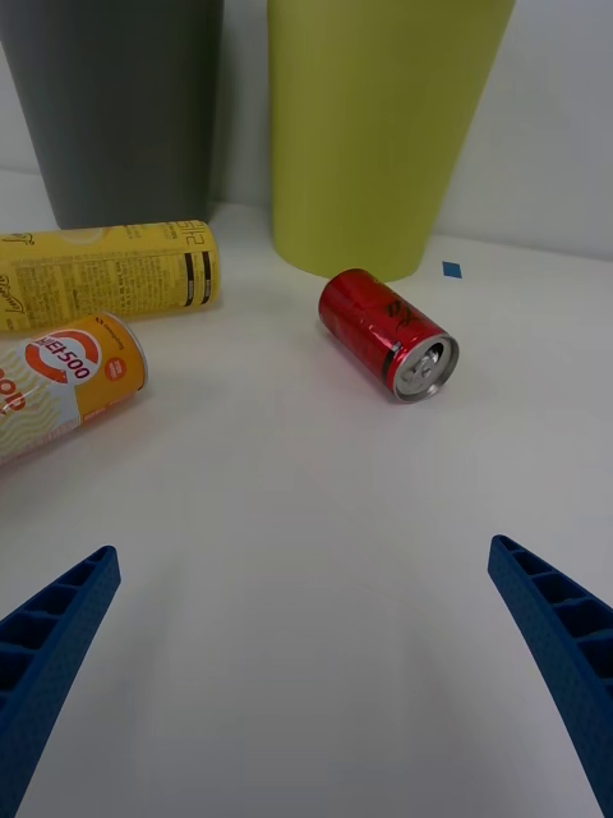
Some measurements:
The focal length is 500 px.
If the picture were rotated 90 degrees to the left, would the yellow plastic bottle at pixel (109,266) sit below or above the short red can at pixel (388,332)?

below

A person facing the same way as the camera: which side of the slim orange-and-cream can at pixel (64,384) is the short red can at pixel (388,332) on for them, right or left?

right

A person stands in front of the camera, facing it. Which of their hands, right or left, is nearer to the slim orange-and-cream can at pixel (64,384)?

right

